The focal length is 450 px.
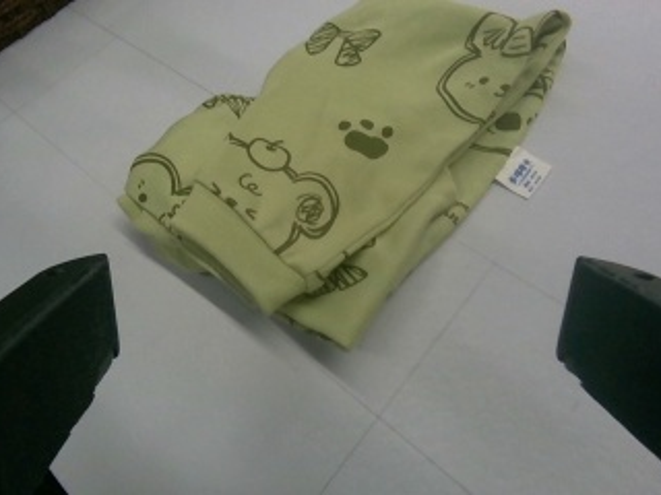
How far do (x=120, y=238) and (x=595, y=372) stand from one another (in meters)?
0.224

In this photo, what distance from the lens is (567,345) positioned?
92 millimetres

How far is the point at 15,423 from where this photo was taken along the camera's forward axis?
0.057 metres

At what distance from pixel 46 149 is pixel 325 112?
0.590 ft

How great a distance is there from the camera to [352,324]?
184 millimetres

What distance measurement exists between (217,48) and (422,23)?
0.453ft

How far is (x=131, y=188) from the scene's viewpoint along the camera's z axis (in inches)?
8.54

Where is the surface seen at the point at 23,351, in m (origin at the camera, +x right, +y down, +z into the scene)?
(-0.042, 0.014, 0.058)

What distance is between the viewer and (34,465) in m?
0.061

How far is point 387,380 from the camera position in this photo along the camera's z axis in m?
0.198

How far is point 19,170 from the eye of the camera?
0.263 m

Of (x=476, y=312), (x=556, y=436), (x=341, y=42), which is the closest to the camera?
(x=556, y=436)

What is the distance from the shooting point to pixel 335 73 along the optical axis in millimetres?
253

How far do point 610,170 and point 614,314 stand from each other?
19.7cm

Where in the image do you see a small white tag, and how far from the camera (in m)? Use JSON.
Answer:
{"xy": [523, 172], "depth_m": 0.244}

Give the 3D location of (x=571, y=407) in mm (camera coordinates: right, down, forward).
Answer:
(98, 65, 191)

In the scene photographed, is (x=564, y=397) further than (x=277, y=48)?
No

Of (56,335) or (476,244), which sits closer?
(56,335)
